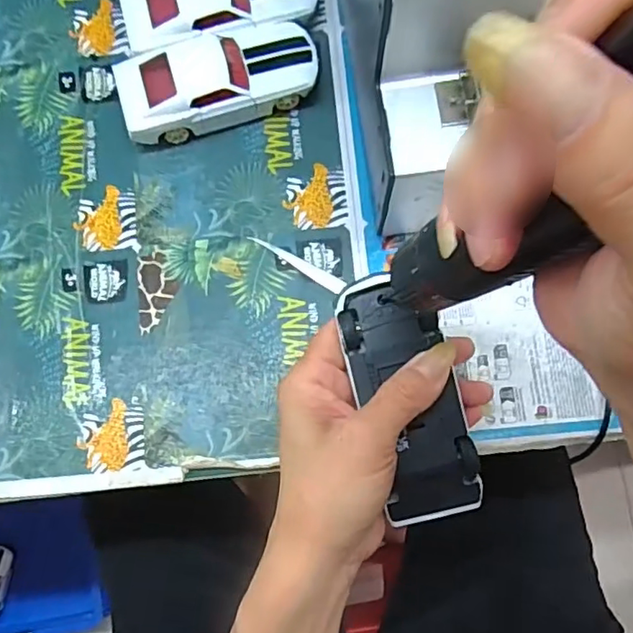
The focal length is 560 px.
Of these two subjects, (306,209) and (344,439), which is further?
(306,209)

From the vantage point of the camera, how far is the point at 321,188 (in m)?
0.383

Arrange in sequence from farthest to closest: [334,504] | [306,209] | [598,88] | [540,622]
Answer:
[540,622], [306,209], [334,504], [598,88]

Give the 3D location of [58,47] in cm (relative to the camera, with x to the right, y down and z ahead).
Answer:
(-18.4, -18.8, 41.1)

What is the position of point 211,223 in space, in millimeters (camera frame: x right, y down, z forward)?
(-71, -60, 377)

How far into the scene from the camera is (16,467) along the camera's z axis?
0.337 meters

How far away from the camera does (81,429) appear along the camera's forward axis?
342 millimetres

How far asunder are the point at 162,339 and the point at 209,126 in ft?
0.480

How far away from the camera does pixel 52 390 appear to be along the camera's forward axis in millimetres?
349

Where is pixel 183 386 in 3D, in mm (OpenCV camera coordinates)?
(-84, 45, 349)

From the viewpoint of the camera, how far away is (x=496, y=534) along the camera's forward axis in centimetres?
47.1

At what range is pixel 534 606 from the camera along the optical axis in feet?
1.500

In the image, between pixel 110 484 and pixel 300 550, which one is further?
pixel 110 484

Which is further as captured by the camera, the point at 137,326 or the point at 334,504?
the point at 137,326

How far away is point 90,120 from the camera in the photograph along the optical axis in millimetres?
398

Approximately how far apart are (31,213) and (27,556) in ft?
2.908

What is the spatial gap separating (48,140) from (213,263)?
0.486 ft

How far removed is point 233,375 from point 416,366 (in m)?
0.123

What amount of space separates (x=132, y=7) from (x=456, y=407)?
0.330 meters

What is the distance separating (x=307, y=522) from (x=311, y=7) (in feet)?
1.093

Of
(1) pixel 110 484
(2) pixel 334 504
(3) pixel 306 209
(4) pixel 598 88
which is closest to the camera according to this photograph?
(4) pixel 598 88

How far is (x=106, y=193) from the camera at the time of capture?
38.4 centimetres

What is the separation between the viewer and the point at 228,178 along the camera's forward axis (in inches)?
15.18
